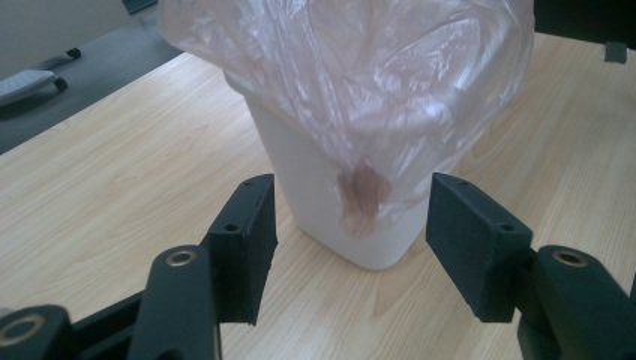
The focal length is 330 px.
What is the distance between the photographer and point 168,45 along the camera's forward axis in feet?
6.339

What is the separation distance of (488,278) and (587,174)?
11.55 inches

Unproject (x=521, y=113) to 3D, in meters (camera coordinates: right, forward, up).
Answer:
(0.220, 0.347, 0.071)

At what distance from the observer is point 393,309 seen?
231 millimetres

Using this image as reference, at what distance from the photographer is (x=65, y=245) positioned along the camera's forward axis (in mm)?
301

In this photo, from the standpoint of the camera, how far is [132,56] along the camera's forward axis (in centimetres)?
189.8

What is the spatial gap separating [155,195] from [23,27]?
1.347 metres

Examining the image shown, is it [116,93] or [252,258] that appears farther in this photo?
[116,93]

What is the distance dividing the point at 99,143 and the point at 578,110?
547 millimetres

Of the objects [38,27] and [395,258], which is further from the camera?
[38,27]

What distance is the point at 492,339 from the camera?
8.32 inches

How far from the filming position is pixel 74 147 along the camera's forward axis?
39.7 centimetres

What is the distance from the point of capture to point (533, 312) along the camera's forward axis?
0.217 ft

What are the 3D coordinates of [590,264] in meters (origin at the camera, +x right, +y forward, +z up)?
(0.053, 0.063, -0.017)

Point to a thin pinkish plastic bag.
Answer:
(353, 83)

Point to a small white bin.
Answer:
(330, 203)

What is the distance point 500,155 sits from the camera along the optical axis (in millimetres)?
313

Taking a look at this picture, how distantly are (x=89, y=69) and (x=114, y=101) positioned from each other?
1.799m
